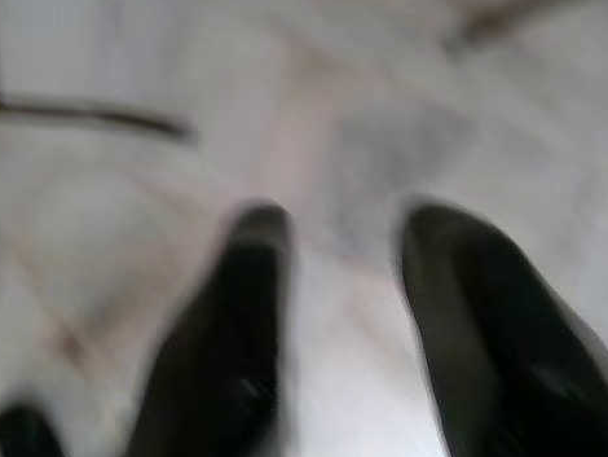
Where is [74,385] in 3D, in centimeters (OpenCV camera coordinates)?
(-28.3, 19.3, 63.4)

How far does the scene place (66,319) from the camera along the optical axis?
64.9 cm

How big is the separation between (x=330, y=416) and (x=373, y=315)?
135 millimetres

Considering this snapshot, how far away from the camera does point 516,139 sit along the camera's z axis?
0.76m

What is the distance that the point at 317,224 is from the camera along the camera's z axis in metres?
0.69

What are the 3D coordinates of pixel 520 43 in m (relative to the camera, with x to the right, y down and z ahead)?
(0.321, -0.274, 0.791)

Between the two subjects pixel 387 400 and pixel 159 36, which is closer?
pixel 387 400

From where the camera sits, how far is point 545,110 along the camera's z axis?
0.78 metres

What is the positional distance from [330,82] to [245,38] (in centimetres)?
14.6

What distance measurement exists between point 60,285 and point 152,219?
0.469ft

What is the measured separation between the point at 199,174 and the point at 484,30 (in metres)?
0.47

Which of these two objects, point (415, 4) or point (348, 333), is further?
point (415, 4)

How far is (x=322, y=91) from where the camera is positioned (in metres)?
0.77

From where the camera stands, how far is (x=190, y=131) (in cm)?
74.8

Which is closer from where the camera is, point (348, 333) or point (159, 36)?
point (348, 333)

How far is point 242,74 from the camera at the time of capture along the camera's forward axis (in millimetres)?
773

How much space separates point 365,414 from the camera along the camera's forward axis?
65.3 cm

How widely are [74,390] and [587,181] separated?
0.75m

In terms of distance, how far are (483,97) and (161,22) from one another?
1.612ft

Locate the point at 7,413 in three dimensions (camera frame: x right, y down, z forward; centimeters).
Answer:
(-35.8, 22.3, 61.6)

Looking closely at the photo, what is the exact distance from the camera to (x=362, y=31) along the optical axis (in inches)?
30.99
